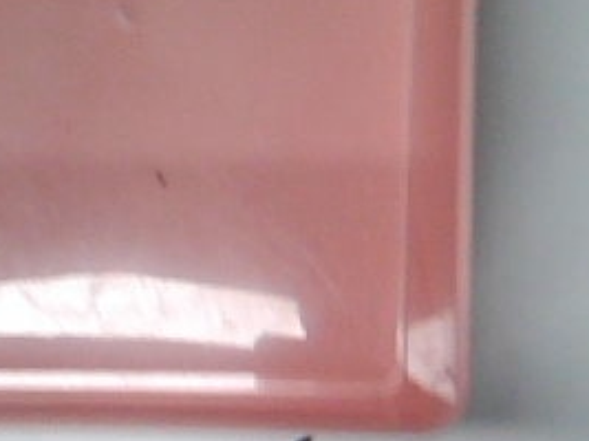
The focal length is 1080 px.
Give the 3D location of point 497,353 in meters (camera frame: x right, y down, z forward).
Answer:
(0.075, 0.049, 0.401)

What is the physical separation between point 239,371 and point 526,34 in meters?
0.168

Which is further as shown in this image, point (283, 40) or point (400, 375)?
point (283, 40)

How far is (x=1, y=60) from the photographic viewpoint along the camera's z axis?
417 millimetres

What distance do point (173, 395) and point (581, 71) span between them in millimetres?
196

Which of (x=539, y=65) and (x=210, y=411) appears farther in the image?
(x=539, y=65)

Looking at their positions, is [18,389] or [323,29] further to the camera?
[323,29]

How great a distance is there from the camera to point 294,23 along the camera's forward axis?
42.0 centimetres

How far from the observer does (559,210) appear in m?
0.410

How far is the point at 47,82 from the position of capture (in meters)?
0.415

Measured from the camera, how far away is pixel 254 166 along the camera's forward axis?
409 mm

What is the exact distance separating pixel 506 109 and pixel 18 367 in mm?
206

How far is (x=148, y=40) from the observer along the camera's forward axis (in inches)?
16.46

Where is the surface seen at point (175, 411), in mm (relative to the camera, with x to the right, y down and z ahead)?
(-43, 69, 390)

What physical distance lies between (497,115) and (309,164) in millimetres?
73

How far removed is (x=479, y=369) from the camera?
1.311ft

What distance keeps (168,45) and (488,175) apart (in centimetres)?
13.1

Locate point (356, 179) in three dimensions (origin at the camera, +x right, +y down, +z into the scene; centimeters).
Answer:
(2.3, -1.5, 40.9)

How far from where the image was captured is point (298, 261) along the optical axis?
1.320 feet

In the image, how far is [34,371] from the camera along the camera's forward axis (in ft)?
1.292
